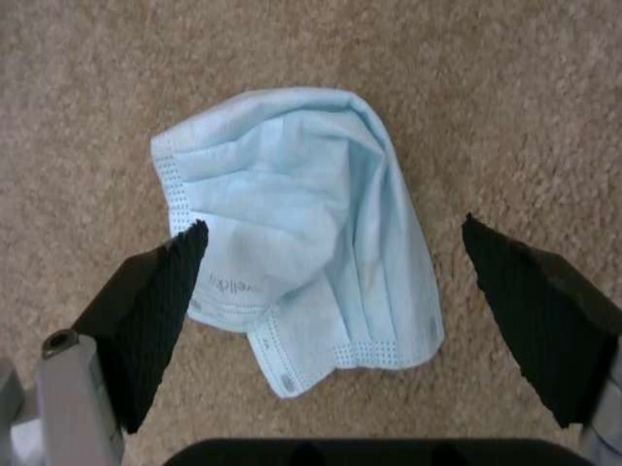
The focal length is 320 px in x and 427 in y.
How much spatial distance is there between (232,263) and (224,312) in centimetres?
1.9

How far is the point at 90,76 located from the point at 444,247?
17.6cm

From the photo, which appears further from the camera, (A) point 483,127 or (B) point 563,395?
(A) point 483,127

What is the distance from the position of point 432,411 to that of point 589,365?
0.080m

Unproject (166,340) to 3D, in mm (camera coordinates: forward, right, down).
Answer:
(93, -43, 23)

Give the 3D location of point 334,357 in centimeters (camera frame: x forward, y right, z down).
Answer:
(14.0, 1.0, 4.1)

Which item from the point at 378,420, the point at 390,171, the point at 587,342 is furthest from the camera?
the point at 378,420

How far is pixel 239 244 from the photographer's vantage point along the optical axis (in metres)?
0.129

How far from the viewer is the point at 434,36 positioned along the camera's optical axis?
12.9 cm

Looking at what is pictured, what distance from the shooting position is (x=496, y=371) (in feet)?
0.447

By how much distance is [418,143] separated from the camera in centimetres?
13.4

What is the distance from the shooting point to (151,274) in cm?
8.7

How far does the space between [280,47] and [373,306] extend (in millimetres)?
93

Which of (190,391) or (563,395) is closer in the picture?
(563,395)

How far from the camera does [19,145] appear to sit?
0.163 metres

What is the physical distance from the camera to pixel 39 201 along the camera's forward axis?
6.49 inches

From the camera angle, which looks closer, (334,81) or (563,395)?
(563,395)

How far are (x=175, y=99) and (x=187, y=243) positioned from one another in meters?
0.067

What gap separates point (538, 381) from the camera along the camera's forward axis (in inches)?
3.44

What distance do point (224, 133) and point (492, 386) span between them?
0.138 metres

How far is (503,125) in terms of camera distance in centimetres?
12.8

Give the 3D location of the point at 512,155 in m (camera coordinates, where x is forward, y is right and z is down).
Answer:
(0.128, 0.082, -0.024)

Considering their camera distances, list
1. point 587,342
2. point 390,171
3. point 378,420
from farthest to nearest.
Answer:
point 378,420, point 390,171, point 587,342
